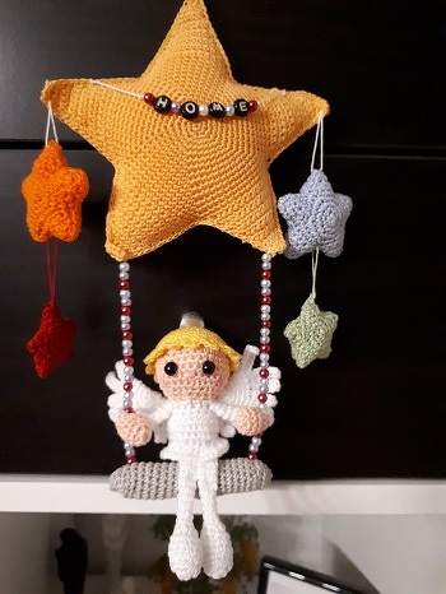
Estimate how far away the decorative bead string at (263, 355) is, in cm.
33.3
